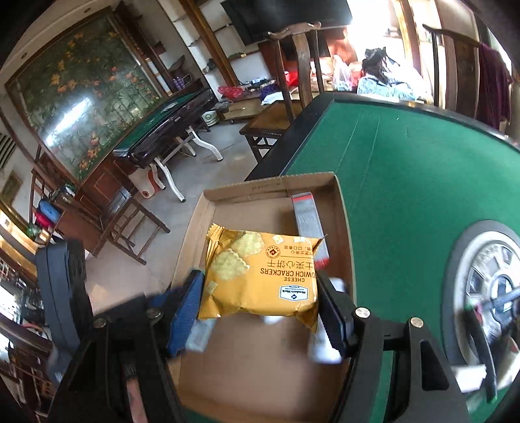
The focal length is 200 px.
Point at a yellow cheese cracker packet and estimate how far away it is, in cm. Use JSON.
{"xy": [262, 273], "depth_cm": 9.9}
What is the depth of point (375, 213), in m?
0.233
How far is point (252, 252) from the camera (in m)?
0.107
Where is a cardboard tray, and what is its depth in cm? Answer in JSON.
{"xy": [255, 372], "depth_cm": 17.0}
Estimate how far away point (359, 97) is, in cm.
41.0
